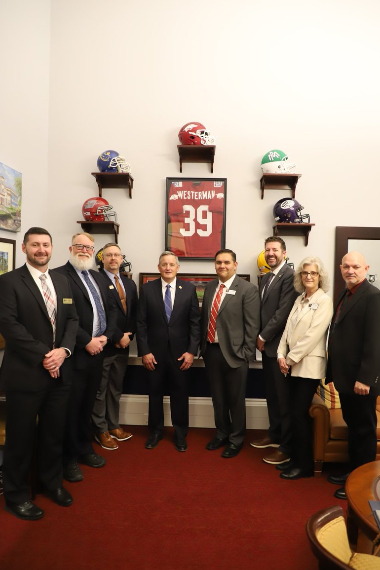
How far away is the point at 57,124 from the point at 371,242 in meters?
3.64

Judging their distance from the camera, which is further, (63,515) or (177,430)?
(177,430)

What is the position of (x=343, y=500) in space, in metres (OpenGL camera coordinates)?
(1.09, -1.53, -2.62)

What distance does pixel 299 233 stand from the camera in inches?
155

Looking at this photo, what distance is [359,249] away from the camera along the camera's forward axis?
396 cm

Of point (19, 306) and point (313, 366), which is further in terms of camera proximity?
point (313, 366)

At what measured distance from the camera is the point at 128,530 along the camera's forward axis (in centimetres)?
227

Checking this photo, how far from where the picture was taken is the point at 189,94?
13.2 ft

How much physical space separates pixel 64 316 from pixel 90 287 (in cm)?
48

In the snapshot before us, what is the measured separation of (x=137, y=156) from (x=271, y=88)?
1607mm

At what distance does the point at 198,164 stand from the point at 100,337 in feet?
7.17

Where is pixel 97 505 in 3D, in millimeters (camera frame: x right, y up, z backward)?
(-625, -1499, -2510)

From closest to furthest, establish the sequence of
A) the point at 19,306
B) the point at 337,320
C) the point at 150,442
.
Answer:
the point at 19,306 < the point at 337,320 < the point at 150,442

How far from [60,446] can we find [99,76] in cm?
371

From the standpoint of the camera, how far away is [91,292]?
2.95 metres

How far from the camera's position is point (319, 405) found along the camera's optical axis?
293cm

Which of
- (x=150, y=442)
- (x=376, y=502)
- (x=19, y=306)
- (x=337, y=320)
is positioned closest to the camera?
(x=376, y=502)

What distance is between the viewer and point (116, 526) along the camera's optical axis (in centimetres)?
230

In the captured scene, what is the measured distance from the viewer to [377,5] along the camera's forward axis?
3.94 m

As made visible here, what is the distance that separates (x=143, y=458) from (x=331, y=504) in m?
1.53

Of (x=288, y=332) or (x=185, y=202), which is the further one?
(x=185, y=202)

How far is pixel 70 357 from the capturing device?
2581 mm

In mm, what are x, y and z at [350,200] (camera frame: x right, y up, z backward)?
(1720, 906, -3973)
